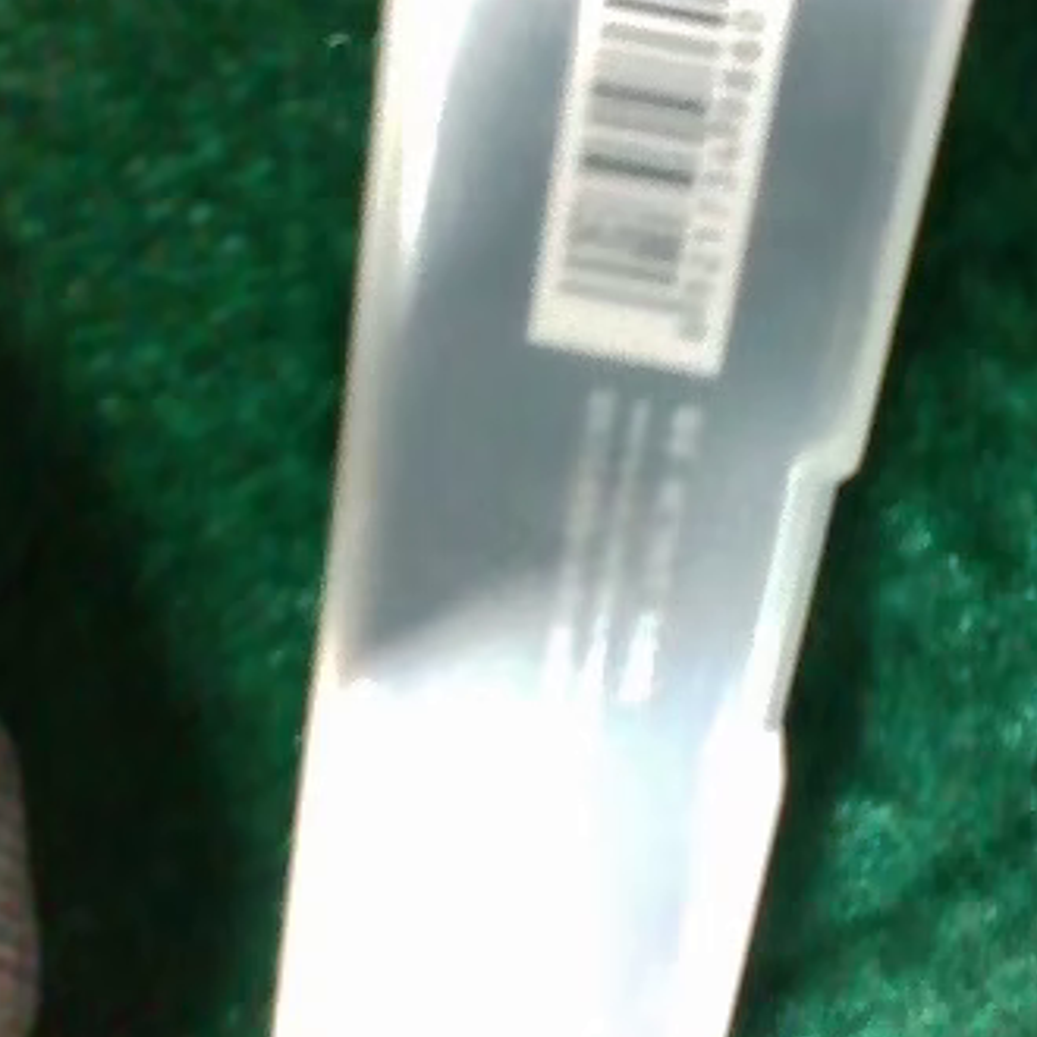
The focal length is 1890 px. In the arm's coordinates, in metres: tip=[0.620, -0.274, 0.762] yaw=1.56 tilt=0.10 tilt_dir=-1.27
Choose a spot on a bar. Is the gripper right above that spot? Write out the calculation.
Bar: pixel (633, 378)
Spot straight below the gripper: (760, 677)
Error right in the image ≈ -0.008 m
Error up in the image ≈ 0.024 m
Image right, in the arm's axes = (cos(yaw), sin(yaw)) = (cos(1.56), sin(1.56)) = (0.011, 1.000)
Image up, in the arm's axes = (-sin(yaw), cos(yaw)) = (-1.000, 0.011)
Move = error right · image right + error up · image up = -0.008 · (0.011, 1.000) + 0.024 · (-1.000, 0.011) = (-0.024, -0.008) m
Target = tip + move = (0.620, -0.274) + (-0.024, -0.008) = (0.596, -0.282) m
Distance to move = √((-0.024)² + (-0.008)²) = 0.025 m
Lined up (within 0.02 m)? 0.025 ≥ 0.02, so no
